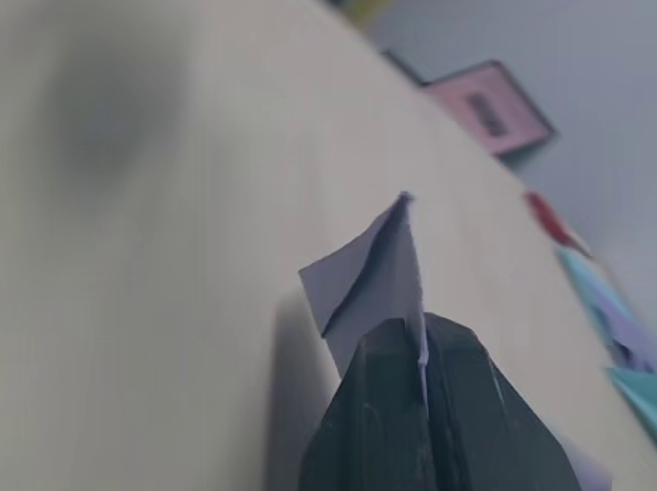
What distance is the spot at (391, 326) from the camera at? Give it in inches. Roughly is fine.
The spot at (391, 326) sits about 3 in away.
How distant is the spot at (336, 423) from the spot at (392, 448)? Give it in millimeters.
Around 10 mm.
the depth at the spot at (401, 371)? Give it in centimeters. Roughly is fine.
Estimated at 7 cm.
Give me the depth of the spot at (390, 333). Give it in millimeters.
Roughly 84 mm.
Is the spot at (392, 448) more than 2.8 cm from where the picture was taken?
yes
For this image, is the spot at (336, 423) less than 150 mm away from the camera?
yes
